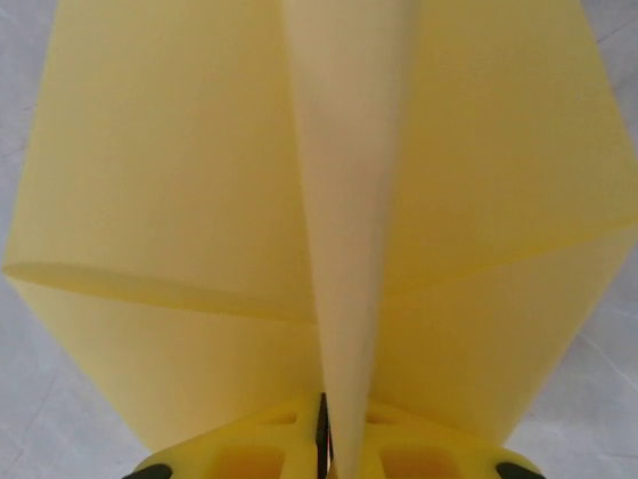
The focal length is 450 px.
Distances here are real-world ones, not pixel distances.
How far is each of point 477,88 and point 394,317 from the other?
4.4cm

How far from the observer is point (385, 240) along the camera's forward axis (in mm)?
85

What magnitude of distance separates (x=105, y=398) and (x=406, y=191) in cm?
8.4

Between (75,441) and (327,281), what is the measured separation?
3.05 inches

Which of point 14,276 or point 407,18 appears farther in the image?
point 14,276

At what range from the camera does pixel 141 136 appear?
0.085 meters

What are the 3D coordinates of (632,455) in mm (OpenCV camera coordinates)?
(69, 47, 96)

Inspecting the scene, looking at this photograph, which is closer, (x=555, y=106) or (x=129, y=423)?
(x=555, y=106)

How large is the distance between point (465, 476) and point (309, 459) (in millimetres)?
22

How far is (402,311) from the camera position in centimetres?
8.6

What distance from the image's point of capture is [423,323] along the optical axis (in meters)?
0.086

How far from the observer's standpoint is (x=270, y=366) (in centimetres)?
9.2

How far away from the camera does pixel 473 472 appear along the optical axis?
60 mm

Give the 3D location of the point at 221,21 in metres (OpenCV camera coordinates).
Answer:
(-0.017, -0.038, 0.079)

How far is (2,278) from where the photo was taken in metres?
0.099

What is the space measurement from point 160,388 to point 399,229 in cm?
6.1

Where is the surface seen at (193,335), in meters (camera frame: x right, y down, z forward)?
(-0.026, 0.020, 0.091)

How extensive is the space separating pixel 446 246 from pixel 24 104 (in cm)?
8.7

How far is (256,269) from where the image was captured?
3.47 inches

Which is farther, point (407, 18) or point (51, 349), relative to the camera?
point (51, 349)

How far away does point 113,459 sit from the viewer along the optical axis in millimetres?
109
